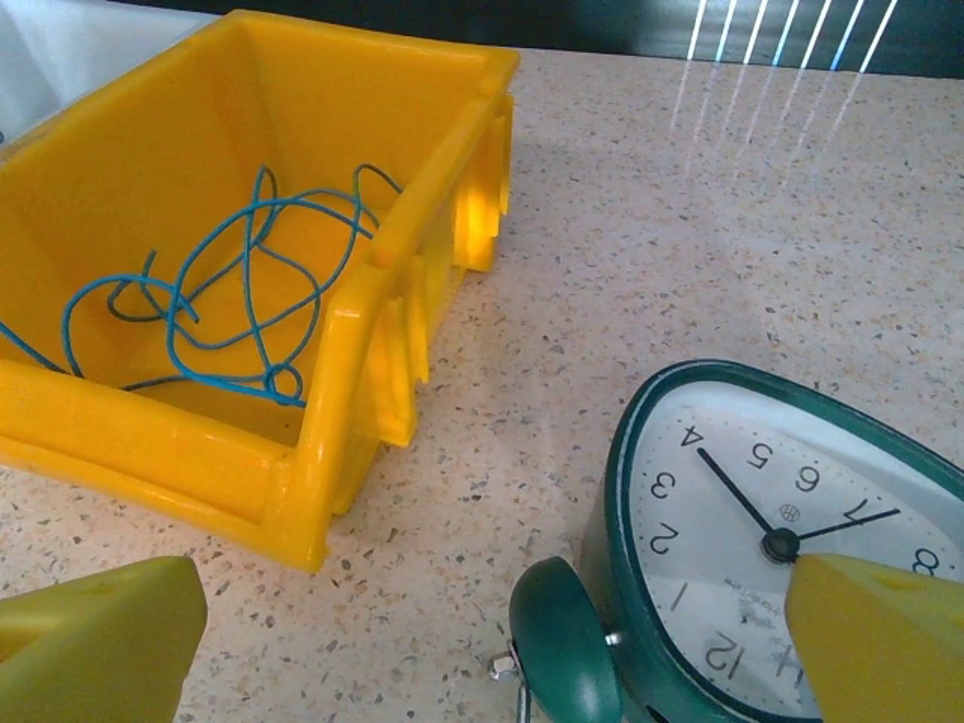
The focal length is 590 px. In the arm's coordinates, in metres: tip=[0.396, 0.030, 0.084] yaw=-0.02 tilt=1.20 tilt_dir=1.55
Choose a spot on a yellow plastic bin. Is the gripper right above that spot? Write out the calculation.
Yellow plastic bin: pixel (145, 164)
Going straight down, the gripper lands at: (489, 672)
Offset right in the picture ≈ -0.117 m
Offset up in the picture ≈ 0.146 m
Picture right, in the arm's axes = (cos(yaw), sin(yaw)) = (cos(-0.02), sin(-0.02)) = (1.000, -0.020)
Picture up, in the arm's axes = (-sin(yaw), cos(yaw)) = (0.020, 1.000)
Move = offset right * picture right + offset up * picture up = -0.117 * (1.000, -0.020) + 0.146 * (0.020, 1.000) = (-0.114, 0.148) m
Goal = tip + move = (0.396, 0.030) + (-0.114, 0.148) = (0.282, 0.178) m
Length of the move = sqrt((-0.114)^2 + 0.148^2) = 0.187 m
Lined up (within 0.02 m)? 0.187 >= 0.02, so no
